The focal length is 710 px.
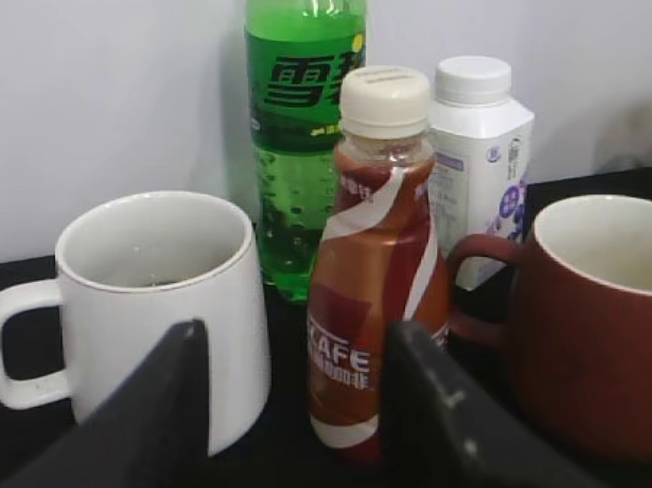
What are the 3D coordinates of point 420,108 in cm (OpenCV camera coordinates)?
(3.3, -4.7, 24.6)

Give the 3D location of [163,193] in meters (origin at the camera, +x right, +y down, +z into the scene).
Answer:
(-0.073, -0.022, 0.315)

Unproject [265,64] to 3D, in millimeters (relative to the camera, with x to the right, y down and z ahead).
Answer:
(-29, -87, 338)

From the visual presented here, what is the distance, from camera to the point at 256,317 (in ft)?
0.992

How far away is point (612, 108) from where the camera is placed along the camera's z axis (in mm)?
535

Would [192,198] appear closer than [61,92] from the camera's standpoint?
Yes

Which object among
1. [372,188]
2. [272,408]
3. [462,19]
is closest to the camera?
[372,188]

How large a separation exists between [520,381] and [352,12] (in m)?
0.184

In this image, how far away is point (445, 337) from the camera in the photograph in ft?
0.945

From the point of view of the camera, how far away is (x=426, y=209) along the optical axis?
0.268 metres

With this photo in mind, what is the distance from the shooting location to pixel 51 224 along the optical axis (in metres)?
0.429

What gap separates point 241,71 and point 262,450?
223mm

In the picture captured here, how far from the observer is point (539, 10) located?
0.476 metres

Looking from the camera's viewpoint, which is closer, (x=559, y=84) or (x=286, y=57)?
(x=286, y=57)

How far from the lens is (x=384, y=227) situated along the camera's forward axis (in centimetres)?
25.9

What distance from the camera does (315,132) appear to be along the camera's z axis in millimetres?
351

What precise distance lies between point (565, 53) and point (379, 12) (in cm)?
14.4

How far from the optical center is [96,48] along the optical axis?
0.387m

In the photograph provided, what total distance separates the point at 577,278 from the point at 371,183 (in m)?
0.093

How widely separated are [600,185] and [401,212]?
12.96 inches

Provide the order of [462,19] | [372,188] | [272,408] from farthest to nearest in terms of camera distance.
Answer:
1. [462,19]
2. [272,408]
3. [372,188]

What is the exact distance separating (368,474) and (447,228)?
15.9cm
